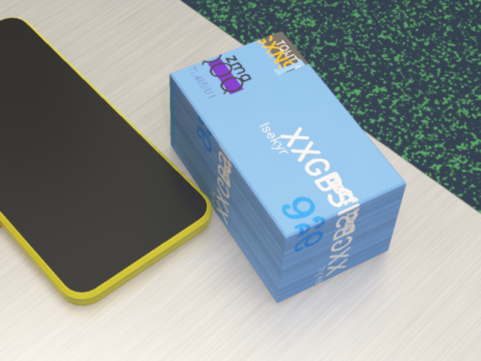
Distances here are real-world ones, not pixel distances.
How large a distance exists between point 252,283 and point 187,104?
7.6 cm

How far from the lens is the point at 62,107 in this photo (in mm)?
464

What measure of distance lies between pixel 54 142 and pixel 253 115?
0.303 feet

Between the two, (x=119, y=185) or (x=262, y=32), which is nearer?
(x=119, y=185)

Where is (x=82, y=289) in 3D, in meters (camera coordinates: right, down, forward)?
(-0.061, 0.042, 0.408)

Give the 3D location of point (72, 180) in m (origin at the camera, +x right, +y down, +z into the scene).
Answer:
(-0.070, 0.000, 0.440)

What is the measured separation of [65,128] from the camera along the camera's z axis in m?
0.46

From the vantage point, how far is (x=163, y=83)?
48.8cm

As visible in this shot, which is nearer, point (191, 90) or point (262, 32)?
point (191, 90)

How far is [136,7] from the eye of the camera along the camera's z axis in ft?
1.70

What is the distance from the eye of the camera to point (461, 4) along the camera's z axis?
1520mm

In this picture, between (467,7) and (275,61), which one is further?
(467,7)

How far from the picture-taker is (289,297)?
420 millimetres

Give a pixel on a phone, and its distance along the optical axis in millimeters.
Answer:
(83, 176), 442 millimeters

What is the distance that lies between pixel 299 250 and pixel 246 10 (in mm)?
1131

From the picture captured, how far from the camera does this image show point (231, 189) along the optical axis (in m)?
0.41

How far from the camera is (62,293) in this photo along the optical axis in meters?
0.41
